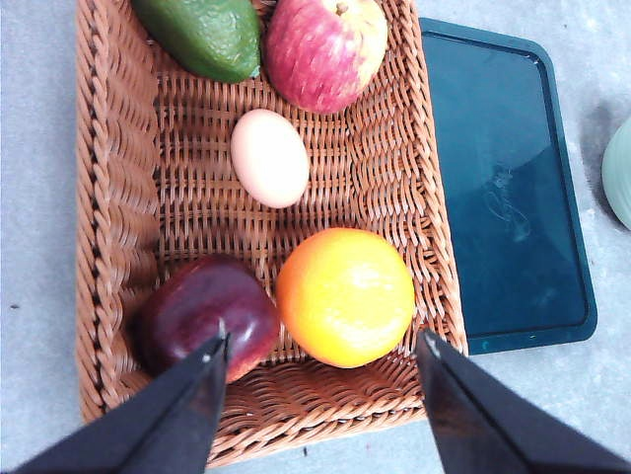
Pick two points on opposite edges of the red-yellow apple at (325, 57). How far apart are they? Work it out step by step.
Real size ≈ 7.2 cm
Endpoints: (263, 57), (384, 57)
Size in pixels = 384 - 263 = 121 px
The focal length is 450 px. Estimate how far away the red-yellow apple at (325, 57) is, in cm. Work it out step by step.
Distance from the camera = focal length * real size / size in pixels = 450 * 7.2 / 121 = 26.8 cm
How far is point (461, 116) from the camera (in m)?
0.378
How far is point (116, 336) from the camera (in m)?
0.196
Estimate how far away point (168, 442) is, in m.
0.084
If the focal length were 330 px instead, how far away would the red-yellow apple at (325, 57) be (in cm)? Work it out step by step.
Distance from the camera = focal length * real size / size in pixels = 330 * 7.2 / 121 = 19.6 cm
